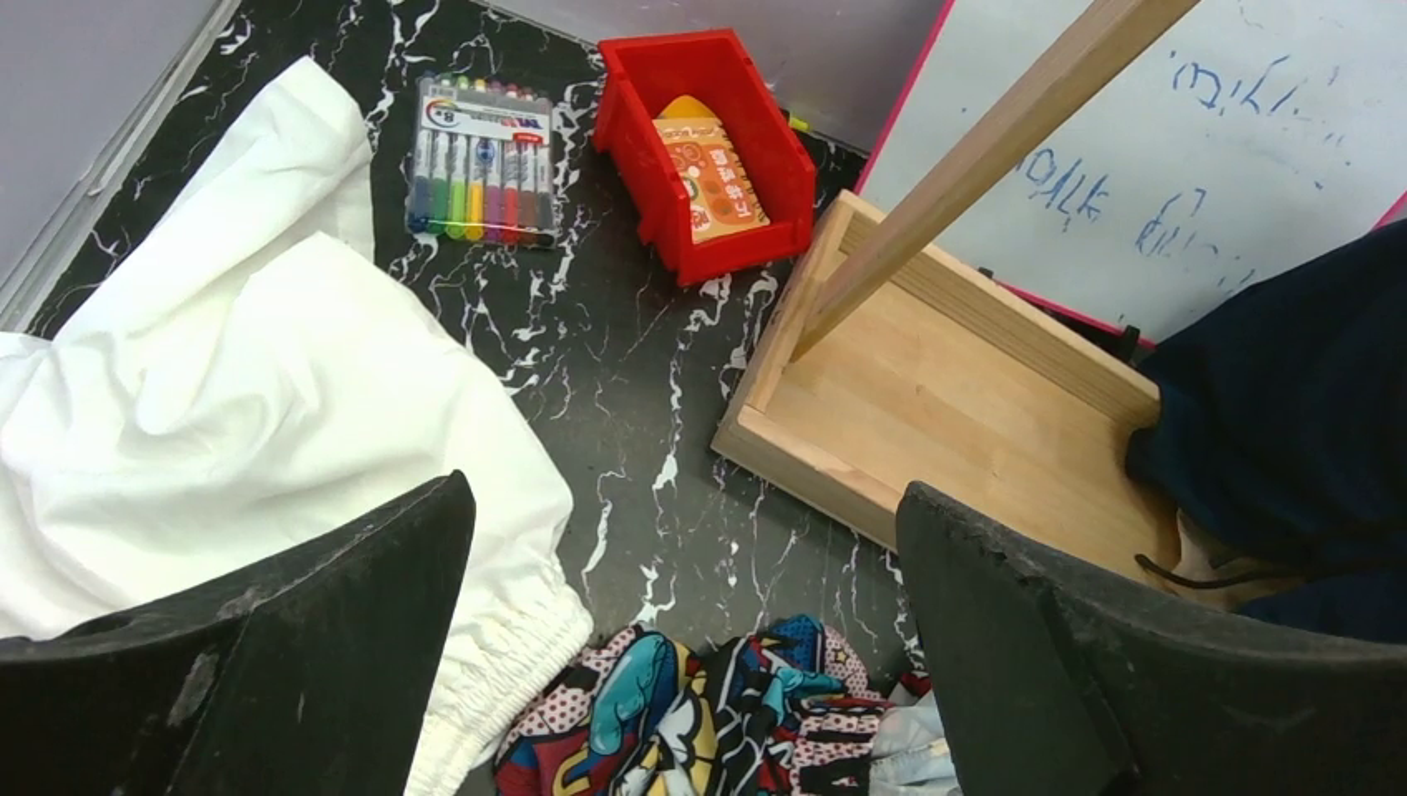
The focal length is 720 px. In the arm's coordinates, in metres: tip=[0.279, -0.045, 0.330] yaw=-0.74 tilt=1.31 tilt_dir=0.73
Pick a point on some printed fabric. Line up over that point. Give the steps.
Printed fabric: at (749, 717)
Going straight down, the gripper lands at: (517, 630)
Offset right in the image ≈ 0.121 m
Offset up in the image ≈ -0.044 m
Image right, in the arm's axes = (cos(yaw), sin(yaw)) = (cos(-0.74), sin(-0.74)) = (0.738, -0.674)
Image up, in the arm's axes = (-sin(yaw), cos(yaw)) = (0.674, 0.738)
Move = offset right × image right + offset up × image up = 0.121 × (0.738, -0.674) + (-0.044) × (0.674, 0.738) = (0.060, -0.114) m
New position = tip + move = (0.279, -0.045) + (0.060, -0.114) = (0.339, -0.159) m
Distance to move = √(0.060² + (-0.114)²) = 0.129 m
Lined up to begin with (within 0.02 m)? 0.129 ≥ 0.02, so no
